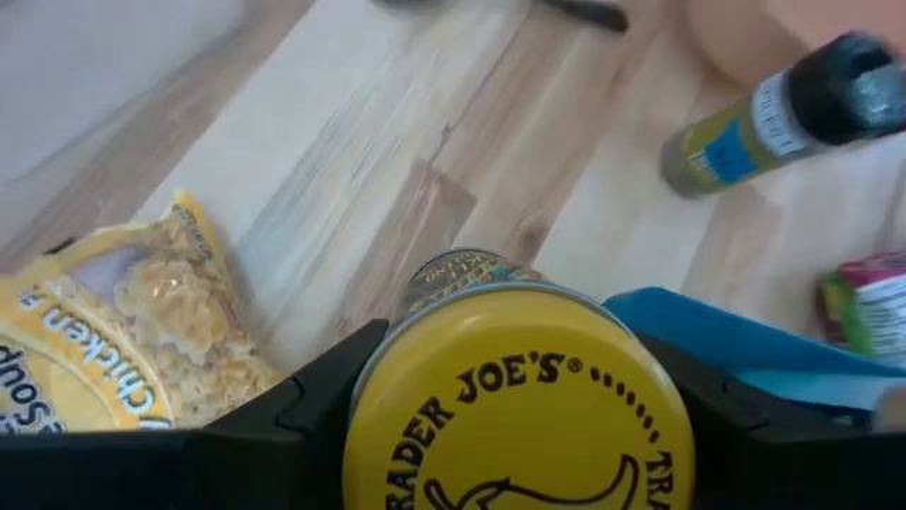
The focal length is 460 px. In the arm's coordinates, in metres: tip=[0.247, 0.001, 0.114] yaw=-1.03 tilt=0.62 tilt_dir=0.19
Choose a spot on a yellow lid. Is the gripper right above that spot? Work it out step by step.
Yellow lid: at (517, 397)
Spot straight below the gripper: (417, 356)
Offset right in the image ≈ -0.013 m, ignoring height (the point only appears right of the landing spot because of the viewpoint)
Offset up in the image ≈ -0.011 m
Image right, in the arm's axes = (cos(yaw), sin(yaw)) = (cos(-1.03), sin(-1.03)) = (0.515, -0.857)
Image up, in the arm's axes = (-sin(yaw), cos(yaw)) = (0.857, 0.515)
Move = offset right * image right + offset up * image up = -0.013 * (0.515, -0.857) + (-0.011) * (0.857, 0.515) = (-0.016, 0.005) m
New position = tip + move = (0.247, 0.001) + (-0.016, 0.005) = (0.231, 0.006) m
Length of the move = sqrt((-0.016)^2 + 0.005^2) = 0.017 m
Lined up (within 0.02 m)? 0.017 < 0.02, so yes
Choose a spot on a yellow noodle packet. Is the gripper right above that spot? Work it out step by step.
Yellow noodle packet: at (128, 340)
Spot straight below the gripper: (417, 356)
Offset right in the image ≈ -0.111 m
Offset up in the image ≈ 0.003 m
Image right, in the arm's axes = (cos(yaw), sin(yaw)) = (cos(-1.03), sin(-1.03)) = (0.515, -0.857)
Image up, in the arm's axes = (-sin(yaw), cos(yaw)) = (0.857, 0.515)
Move = offset right * image right + offset up * image up = -0.111 * (0.515, -0.857) + 0.003 * (0.857, 0.515) = (-0.055, 0.097) m
New position = tip + move = (0.247, 0.001) + (-0.055, 0.097) = (0.192, 0.098) m
Length of the move = sqrt((-0.055)^2 + 0.097^2) = 0.112 m
Lined up (within 0.02 m)? 0.112 >= 0.02, so no
